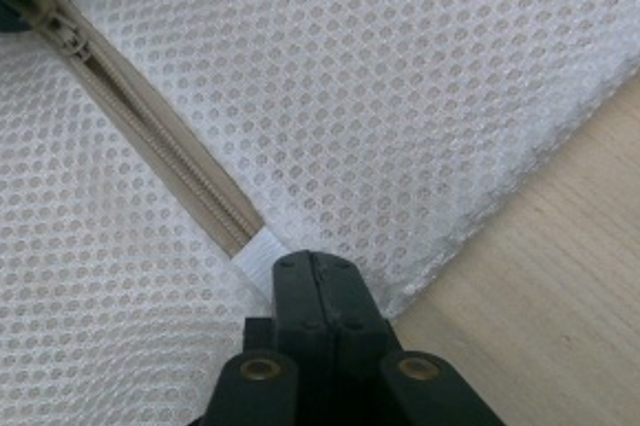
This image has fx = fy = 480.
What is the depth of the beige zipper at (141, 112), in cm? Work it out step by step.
Real size ≈ 1.3 cm
Edges: (121, 130), (159, 97)
Size in pixels = sqrt((159 - 121)^2 + (130 - 97)^2) = 50 px
Depth = focal length * real size / size in pixels = 480 * 1.3 / 50 = 12.5 cm
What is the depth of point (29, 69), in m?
0.132
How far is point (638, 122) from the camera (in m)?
0.104
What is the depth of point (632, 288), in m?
0.101
